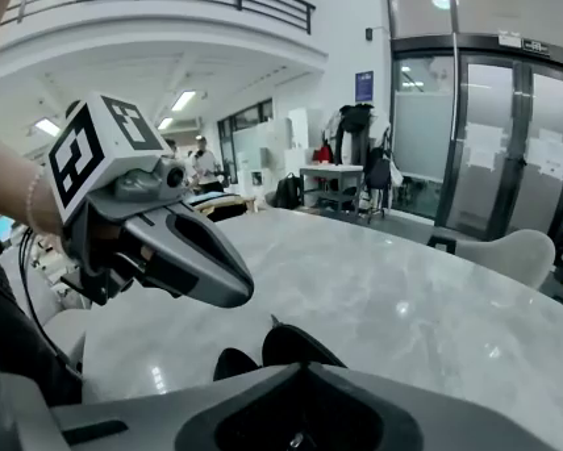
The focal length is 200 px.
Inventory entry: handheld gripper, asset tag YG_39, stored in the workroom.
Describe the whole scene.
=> A hand-held gripper with a cube of black-and-white square markers is held over a shiny, light grey table, and part of another gripper shows at the bottom edge. Behind the table is a bright indoor room with a small table, hanging clothes and bags, and glass doors on the right. Someone in a light top stands in the background on the left.
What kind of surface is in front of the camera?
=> A glossy, pale grey marbled tabletop
what is distance between the point @ <290, 349> and pixel <249, 204>
=> The distance is about 115.3 cm.
Of the two, pixel <249, 204> and pixel <217, 301>, which is closest to the camera?
=> Should be pixel <217, 301>.
What's the z-distance of the point @ <290, 349> from the camera?
=> It's 15.4 cm away.
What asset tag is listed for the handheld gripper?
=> The asset tag listed for the handheld gripper is YG_39.
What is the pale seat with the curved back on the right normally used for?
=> It is a chair, used for sitting on.
From the camera's point of view, which is nearer: pixel <175, 257> or pixel <303, 175>?
=> I'd say pixel <175, 257>.
